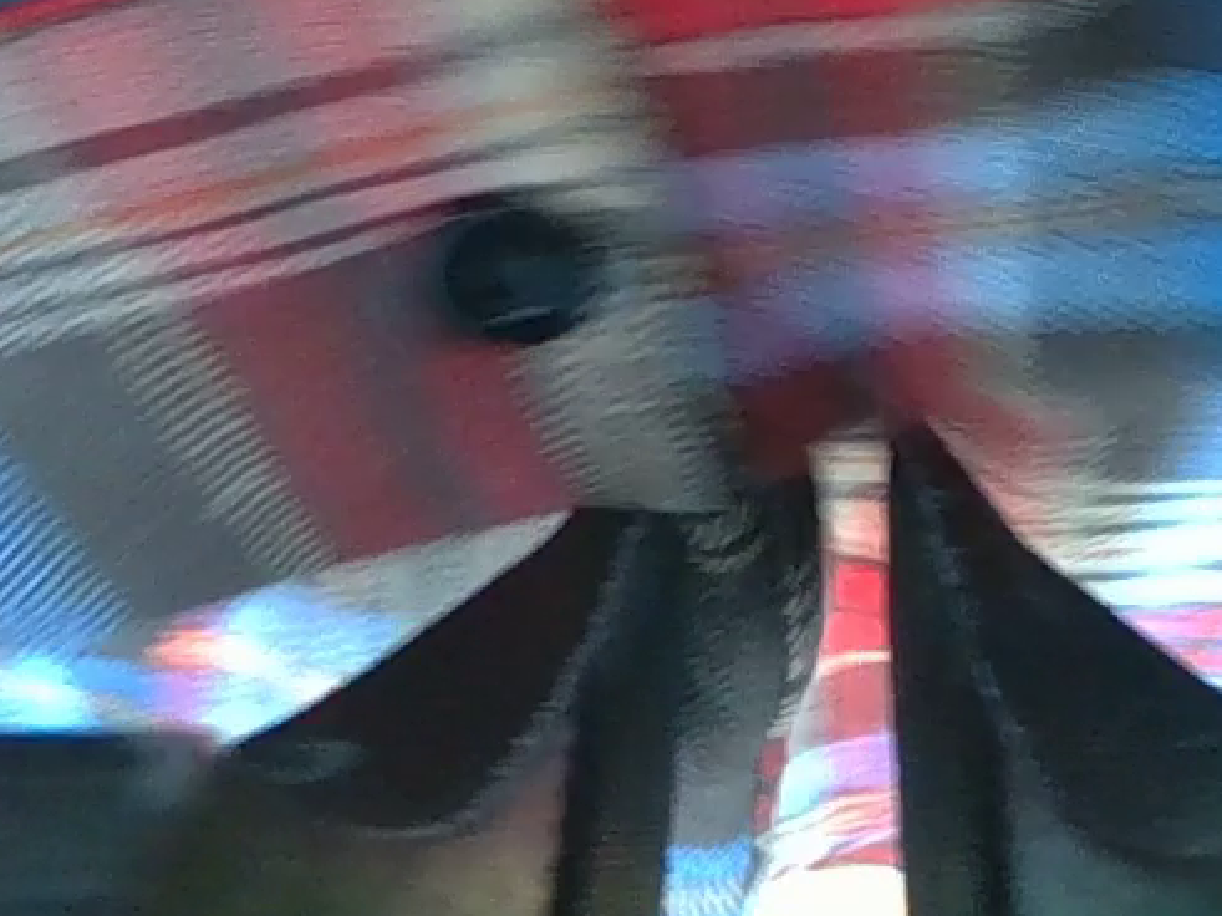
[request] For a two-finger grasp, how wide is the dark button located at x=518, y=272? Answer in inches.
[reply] 0.5 inches
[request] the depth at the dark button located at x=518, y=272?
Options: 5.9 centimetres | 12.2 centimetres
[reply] 12.2 centimetres
